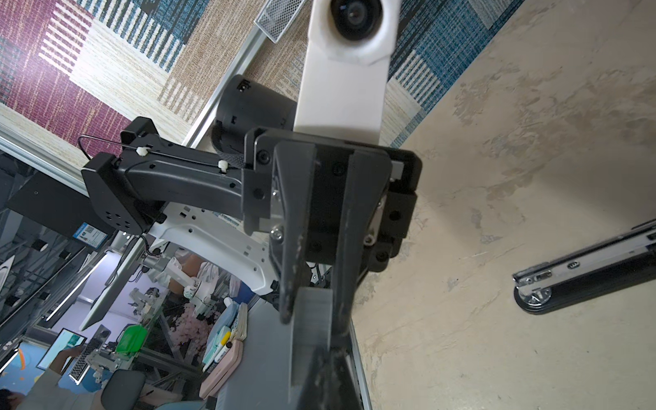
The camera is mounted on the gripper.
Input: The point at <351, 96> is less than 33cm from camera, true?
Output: yep
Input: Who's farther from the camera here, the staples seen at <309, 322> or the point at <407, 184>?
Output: the point at <407, 184>
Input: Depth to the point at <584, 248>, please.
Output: 24.5cm
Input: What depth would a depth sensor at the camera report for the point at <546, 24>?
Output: 47.9cm
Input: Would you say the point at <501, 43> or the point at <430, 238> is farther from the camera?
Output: the point at <501, 43>
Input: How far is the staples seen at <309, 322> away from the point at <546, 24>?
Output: 63.3cm
